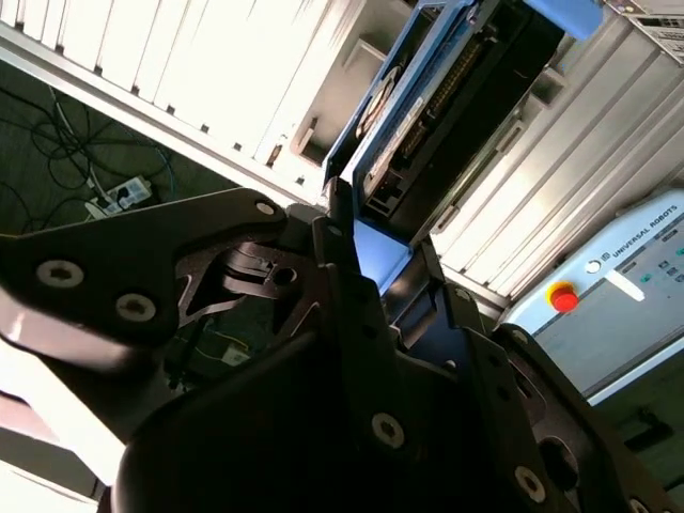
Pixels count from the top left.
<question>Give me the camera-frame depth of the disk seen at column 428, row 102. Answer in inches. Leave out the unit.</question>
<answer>5.1</answer>
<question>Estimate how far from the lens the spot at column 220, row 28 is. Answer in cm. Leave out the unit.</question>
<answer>41.5</answer>
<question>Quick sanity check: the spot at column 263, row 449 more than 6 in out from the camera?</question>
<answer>No</answer>
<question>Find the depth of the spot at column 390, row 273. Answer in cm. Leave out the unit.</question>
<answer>14.7</answer>
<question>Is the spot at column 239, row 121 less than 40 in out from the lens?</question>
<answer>Yes</answer>
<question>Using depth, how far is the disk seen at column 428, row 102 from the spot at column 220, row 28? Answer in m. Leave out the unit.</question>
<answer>0.365</answer>
